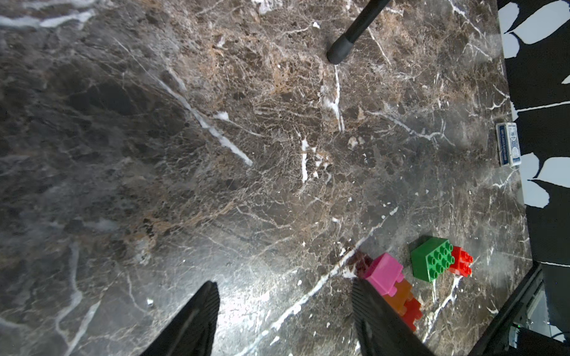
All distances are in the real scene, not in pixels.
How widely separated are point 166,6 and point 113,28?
3.9cm

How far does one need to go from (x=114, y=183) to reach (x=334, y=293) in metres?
0.20

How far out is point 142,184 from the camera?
133 mm

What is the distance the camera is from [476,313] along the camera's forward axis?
37.4 centimetres

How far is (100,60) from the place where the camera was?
0.406ft

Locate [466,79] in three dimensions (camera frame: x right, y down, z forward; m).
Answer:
(0.360, -0.184, 0.414)

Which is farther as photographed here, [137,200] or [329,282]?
[329,282]

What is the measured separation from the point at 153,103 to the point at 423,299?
37.5 centimetres

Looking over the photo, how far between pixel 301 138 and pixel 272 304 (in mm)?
137

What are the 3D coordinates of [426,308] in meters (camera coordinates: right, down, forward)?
(0.194, 0.167, 0.296)

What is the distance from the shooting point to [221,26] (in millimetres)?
163

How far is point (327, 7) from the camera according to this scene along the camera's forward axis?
0.22 meters

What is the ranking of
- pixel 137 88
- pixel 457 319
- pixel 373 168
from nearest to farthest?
1. pixel 137 88
2. pixel 373 168
3. pixel 457 319

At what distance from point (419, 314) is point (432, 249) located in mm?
88

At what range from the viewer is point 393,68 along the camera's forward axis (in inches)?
11.16

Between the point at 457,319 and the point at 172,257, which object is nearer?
the point at 172,257

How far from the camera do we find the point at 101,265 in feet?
0.40

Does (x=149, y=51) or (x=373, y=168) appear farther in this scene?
(x=373, y=168)

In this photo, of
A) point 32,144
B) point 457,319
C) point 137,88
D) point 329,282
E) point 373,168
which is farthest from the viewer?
point 457,319

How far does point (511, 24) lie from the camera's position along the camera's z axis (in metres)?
0.57

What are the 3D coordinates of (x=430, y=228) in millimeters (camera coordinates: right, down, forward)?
(213, 68, 312)

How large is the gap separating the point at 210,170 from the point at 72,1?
121 mm

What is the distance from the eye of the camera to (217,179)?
15.7 centimetres
